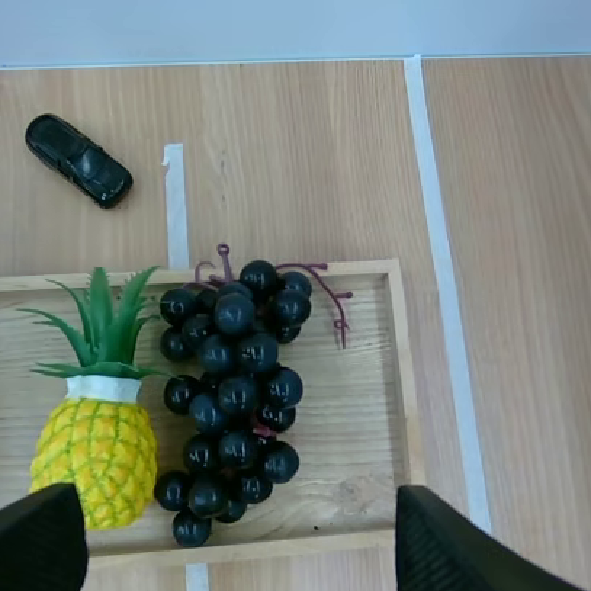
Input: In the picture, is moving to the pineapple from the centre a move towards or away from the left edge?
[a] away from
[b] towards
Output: b
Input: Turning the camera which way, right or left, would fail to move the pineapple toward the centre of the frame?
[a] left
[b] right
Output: b
